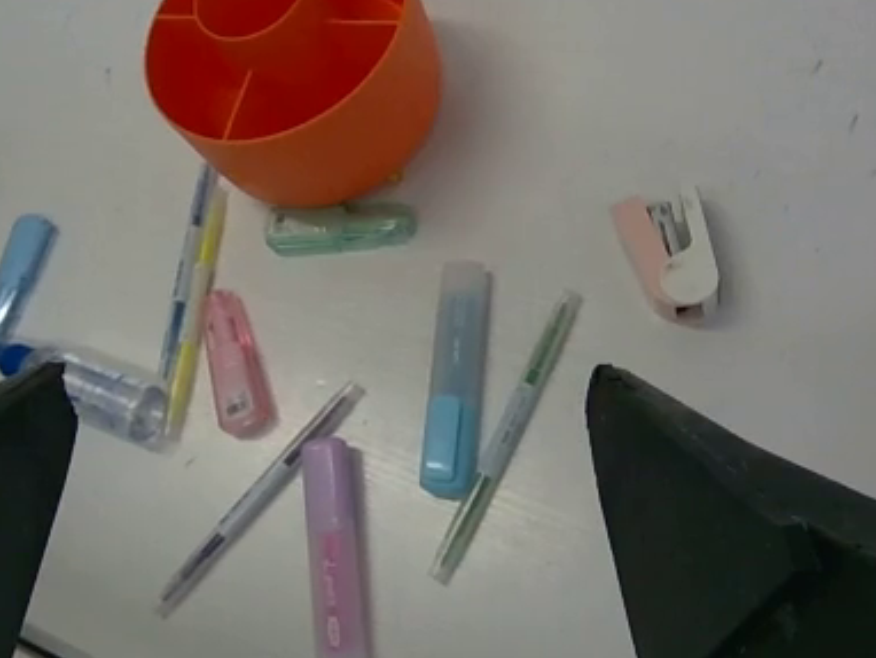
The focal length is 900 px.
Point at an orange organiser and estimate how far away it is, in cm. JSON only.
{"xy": [292, 53], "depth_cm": 43.9}
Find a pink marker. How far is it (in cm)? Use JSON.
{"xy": [329, 471], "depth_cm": 43.9}
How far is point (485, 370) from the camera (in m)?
0.447
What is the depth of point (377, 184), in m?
0.511
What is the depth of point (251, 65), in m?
0.443
